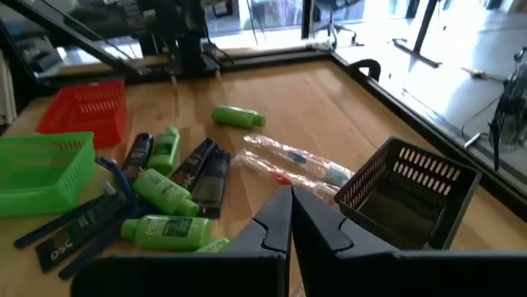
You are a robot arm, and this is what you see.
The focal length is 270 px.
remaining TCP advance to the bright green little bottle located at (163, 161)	26.0 cm
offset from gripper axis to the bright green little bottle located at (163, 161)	left 16.5 cm / down 9.9 cm
